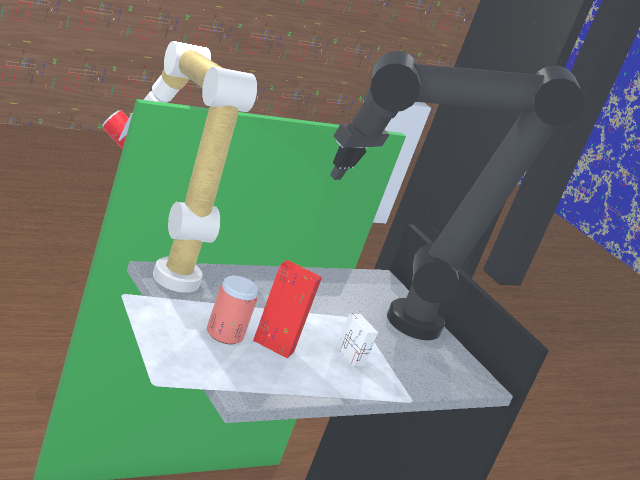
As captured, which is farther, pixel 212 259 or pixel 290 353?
pixel 212 259

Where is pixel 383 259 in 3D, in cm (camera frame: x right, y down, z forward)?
(25.0, 7.7, 422.8)

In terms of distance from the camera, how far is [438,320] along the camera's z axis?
2543mm

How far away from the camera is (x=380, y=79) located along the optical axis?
2.236m

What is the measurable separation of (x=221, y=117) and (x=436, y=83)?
1.500 ft

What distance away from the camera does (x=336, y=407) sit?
213.6 cm

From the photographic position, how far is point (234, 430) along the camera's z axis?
119.72 inches

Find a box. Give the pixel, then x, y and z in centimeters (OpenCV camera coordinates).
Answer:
(287, 308), at (-6.6, 14.0, 219.5)

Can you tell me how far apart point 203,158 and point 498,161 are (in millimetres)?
645

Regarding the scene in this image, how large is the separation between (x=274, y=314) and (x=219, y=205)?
0.484 m

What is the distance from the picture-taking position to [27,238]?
3928mm

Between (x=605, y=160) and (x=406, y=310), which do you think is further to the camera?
(x=605, y=160)

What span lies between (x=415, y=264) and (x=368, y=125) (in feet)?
1.212

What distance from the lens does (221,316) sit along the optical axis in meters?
2.174

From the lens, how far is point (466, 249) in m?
2.434

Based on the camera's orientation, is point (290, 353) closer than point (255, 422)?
Yes

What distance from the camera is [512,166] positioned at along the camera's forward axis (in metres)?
2.343

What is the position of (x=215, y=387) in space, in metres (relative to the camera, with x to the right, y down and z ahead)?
(-0.199, 0.281, 2.048)
